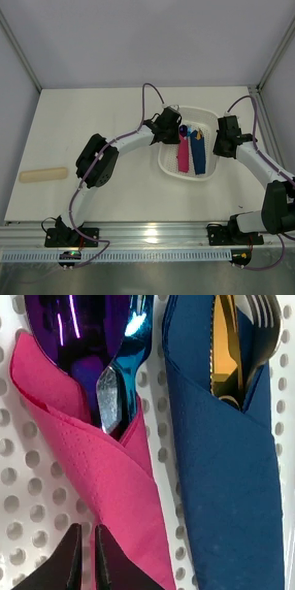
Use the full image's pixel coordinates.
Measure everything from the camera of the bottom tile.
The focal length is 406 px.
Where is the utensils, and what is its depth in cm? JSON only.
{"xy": [75, 299], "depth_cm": 14.4}
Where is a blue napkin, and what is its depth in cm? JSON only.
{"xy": [229, 474], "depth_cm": 19.5}
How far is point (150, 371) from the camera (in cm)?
18.8
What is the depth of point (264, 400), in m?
0.197
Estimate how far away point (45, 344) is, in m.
0.150
